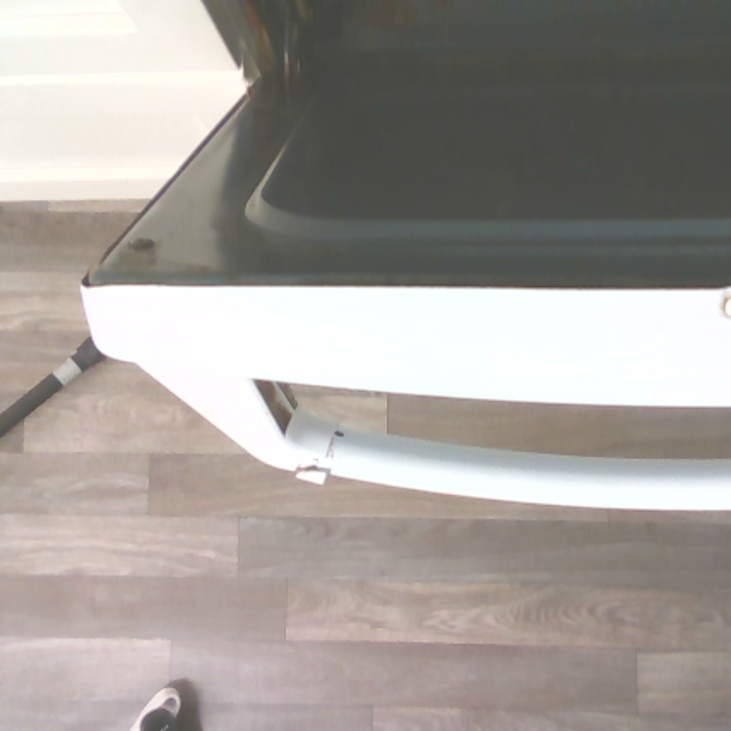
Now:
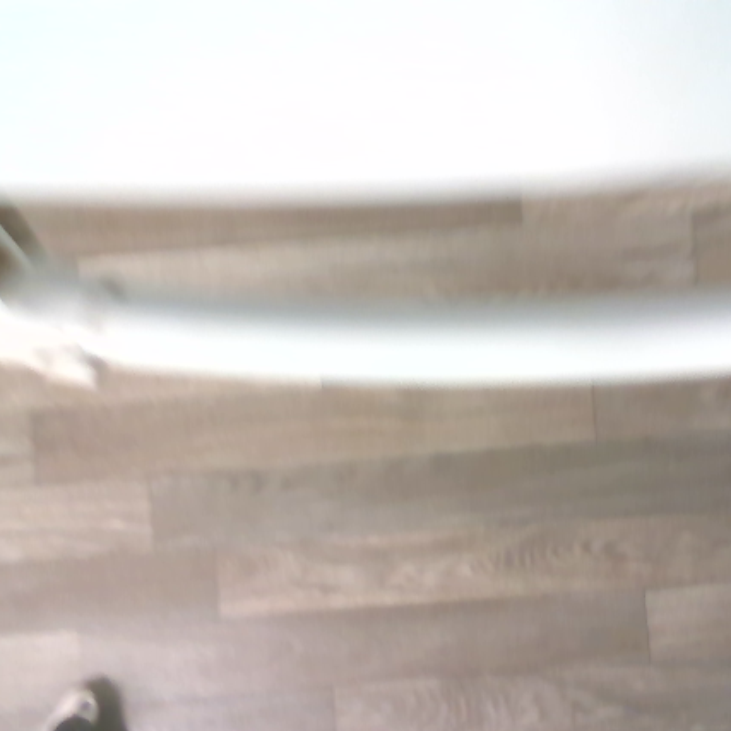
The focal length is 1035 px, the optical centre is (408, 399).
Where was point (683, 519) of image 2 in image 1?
[674, 596]
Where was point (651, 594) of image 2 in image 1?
[642, 656]
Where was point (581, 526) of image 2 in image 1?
[589, 593]
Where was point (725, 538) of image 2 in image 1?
[707, 615]
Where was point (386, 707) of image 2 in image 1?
[414, 728]
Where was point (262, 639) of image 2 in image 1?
[318, 661]
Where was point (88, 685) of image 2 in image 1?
[173, 684]
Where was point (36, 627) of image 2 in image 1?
[135, 632]
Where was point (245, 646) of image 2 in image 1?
[304, 665]
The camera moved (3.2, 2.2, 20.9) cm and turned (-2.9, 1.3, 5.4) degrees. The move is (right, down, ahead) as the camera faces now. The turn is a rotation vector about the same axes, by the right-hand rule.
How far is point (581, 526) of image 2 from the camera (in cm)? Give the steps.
Same point in image 1: (589, 593)
Lens distortion: small
Corrected for the turn = (589, 593) rotated by (2.9, -1.3, -5.4) degrees = (578, 522)
Parallax in y = 522 − 526 = -4 px, too small to triangulate
Depth by eye ≈ 93.2 cm
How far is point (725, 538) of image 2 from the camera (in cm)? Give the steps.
Same point in image 1: (707, 615)
Lens distortion: small
Corrected for the turn = (707, 615) rotated by (2.9, -1.3, -5.4) degrees = (696, 532)
Parallax in x = 696 − 725 = -29 px
Pixels from centre = 696 − 408 = 288 px
Depth = (focal length × move right − pixels from centre × move ahead) / parallax = (1035 × 3.2 − 288 × 20.9) / (-29) = (3312 − 6019.2) / (-29) = -2707.2 / (-29) = 93.4 cm
